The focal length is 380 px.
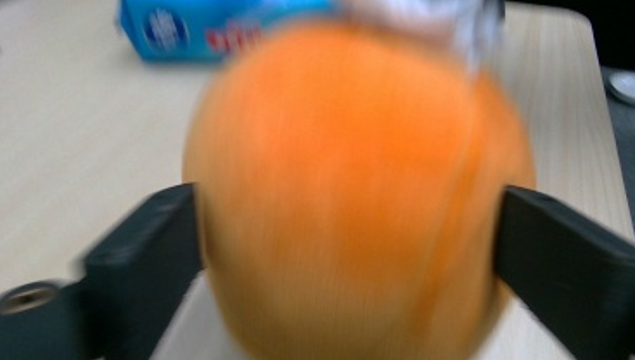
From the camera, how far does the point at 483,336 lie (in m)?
0.092

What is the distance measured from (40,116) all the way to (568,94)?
37.5cm

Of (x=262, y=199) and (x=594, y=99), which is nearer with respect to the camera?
(x=262, y=199)

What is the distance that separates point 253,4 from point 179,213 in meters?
0.227

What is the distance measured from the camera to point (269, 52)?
0.102 m

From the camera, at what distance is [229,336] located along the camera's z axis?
0.157m

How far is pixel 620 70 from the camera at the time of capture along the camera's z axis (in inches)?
51.35

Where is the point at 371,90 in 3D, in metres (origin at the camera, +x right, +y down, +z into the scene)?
(0.013, -0.022, 0.091)

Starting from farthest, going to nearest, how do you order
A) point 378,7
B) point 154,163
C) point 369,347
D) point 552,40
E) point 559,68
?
point 552,40, point 559,68, point 154,163, point 378,7, point 369,347

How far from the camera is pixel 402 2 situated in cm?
10.2

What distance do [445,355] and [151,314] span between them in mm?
62

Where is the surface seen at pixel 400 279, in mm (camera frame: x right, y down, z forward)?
(18, 22, 84)

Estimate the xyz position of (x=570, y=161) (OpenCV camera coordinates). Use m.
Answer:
(0.148, -0.011, 0.221)

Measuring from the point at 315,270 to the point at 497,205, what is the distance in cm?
4.4

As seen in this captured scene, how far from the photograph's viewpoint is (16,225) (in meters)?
0.197

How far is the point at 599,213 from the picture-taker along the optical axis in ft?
0.641

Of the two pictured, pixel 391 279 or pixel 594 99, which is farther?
pixel 594 99

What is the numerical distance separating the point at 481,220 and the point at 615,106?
1556mm

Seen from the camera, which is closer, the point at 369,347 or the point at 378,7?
the point at 369,347

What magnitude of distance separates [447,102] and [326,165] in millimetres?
34

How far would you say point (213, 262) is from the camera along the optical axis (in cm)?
9.0

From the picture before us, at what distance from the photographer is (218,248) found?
8.7cm

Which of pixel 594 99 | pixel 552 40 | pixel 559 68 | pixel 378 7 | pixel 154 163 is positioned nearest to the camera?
pixel 378 7
